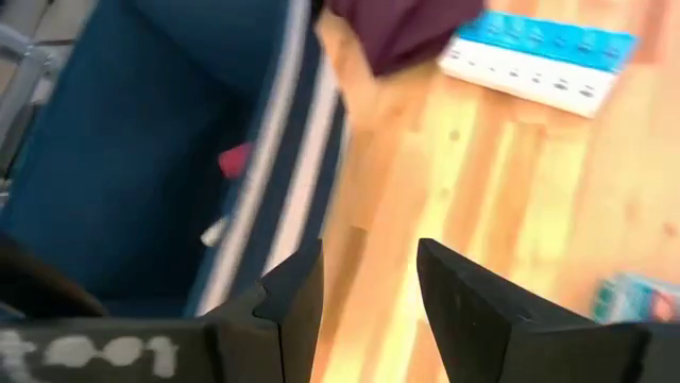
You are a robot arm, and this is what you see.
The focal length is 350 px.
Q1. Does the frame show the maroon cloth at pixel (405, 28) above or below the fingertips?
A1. above

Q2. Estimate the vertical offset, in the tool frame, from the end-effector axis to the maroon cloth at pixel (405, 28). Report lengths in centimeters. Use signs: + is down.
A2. -10.9

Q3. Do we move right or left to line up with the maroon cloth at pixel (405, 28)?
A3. right

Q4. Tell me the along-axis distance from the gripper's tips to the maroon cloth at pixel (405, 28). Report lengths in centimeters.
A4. 41.5

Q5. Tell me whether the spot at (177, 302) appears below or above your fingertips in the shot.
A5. below

